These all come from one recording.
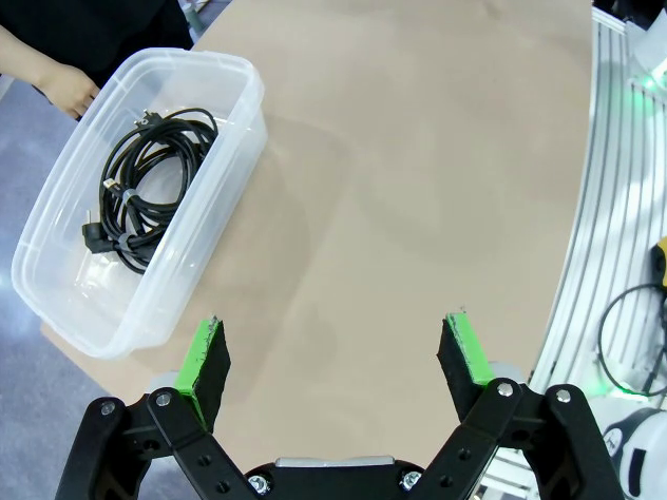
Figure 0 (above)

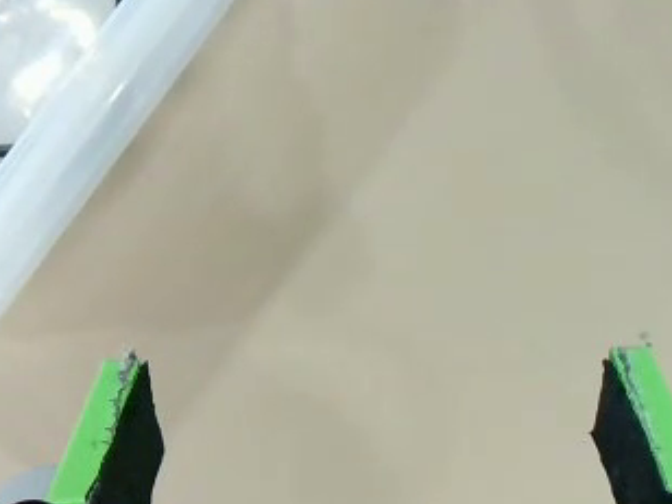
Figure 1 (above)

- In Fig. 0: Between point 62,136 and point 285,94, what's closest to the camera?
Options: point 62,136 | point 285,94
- point 285,94
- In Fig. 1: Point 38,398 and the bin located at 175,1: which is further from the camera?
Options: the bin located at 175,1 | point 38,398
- point 38,398
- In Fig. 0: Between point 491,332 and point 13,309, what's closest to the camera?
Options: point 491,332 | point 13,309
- point 491,332
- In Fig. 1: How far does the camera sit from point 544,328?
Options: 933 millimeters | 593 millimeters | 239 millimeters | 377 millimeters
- 377 millimeters
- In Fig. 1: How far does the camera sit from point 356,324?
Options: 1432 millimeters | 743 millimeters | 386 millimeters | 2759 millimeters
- 386 millimeters
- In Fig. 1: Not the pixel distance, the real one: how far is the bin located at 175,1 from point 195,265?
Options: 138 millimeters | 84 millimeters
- 138 millimeters
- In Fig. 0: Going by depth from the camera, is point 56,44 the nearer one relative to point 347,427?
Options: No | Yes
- No
